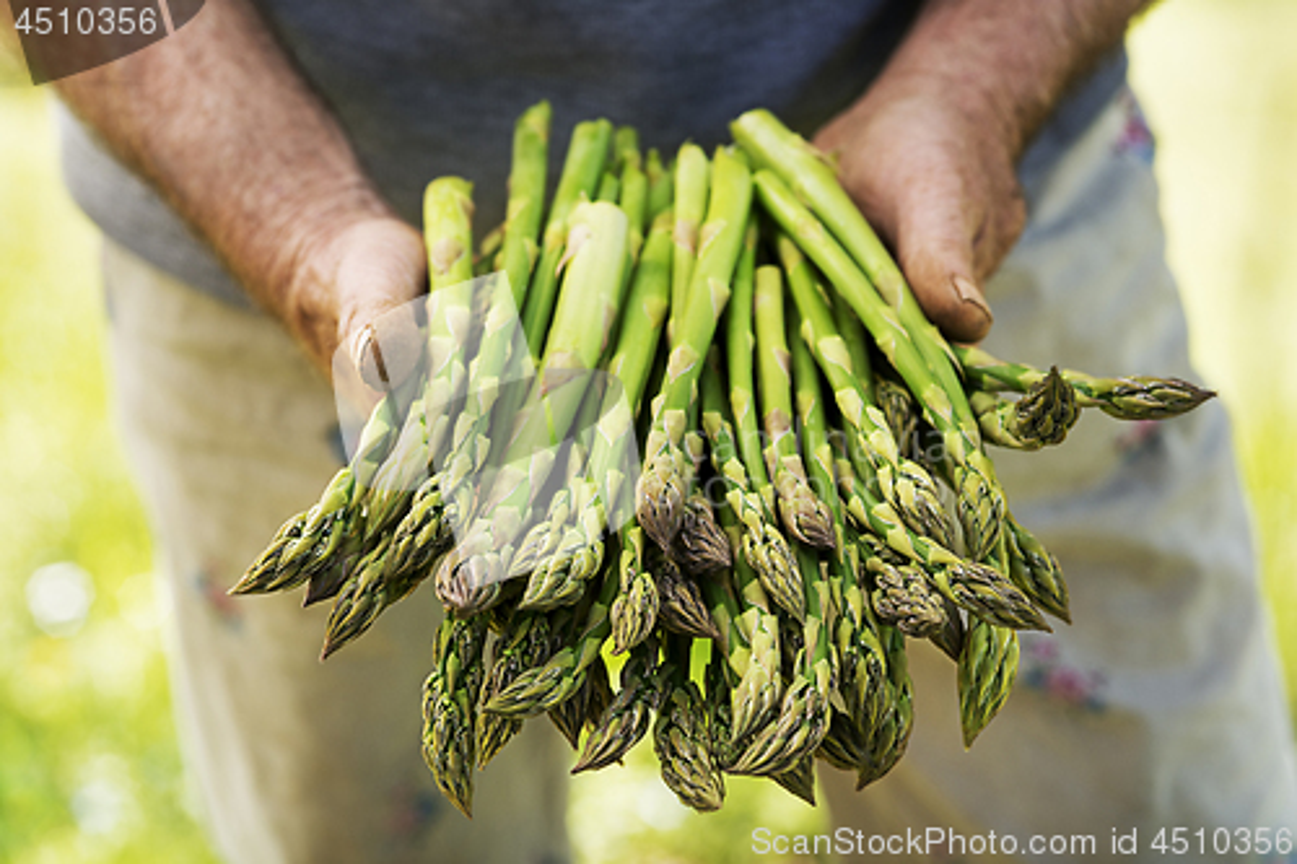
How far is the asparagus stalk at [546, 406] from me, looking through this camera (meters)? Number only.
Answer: 0.466
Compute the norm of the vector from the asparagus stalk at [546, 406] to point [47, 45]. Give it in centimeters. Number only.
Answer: 29.8
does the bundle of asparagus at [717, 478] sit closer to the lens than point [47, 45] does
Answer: yes
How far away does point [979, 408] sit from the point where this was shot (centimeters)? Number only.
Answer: 49.6
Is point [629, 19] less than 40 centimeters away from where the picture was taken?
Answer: no
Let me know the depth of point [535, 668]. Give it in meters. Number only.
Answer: 0.434
